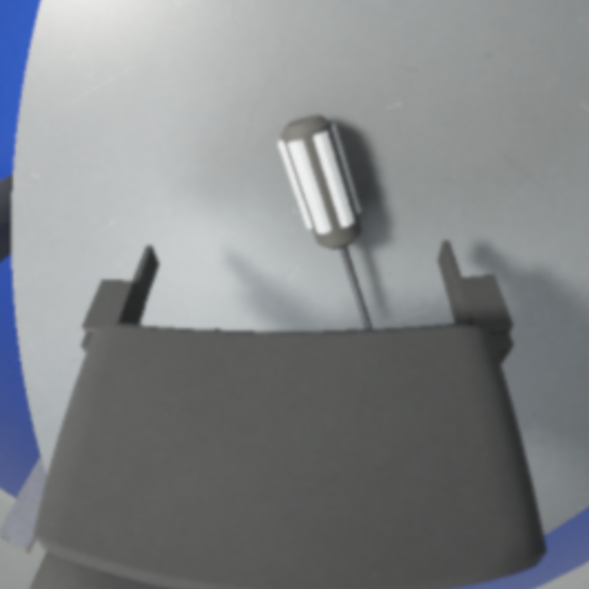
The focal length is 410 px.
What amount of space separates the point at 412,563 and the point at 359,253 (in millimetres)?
128

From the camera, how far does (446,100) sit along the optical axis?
0.129 metres

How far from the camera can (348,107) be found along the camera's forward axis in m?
0.135

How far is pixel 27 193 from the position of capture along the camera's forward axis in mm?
175

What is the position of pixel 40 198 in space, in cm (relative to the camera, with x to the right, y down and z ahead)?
(-12.9, -4.1, 17.5)

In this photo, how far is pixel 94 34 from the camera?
126 millimetres

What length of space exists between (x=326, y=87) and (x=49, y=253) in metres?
0.168

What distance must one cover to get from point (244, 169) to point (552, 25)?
0.444 ft

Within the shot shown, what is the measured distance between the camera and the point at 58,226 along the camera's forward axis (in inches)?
7.20

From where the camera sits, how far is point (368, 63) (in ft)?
0.408

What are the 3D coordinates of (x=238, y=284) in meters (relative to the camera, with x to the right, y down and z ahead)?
(-0.026, -0.004, 0.187)

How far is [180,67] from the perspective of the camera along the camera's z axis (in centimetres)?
13.2

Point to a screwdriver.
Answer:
(324, 191)

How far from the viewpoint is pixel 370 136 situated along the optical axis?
14.0cm
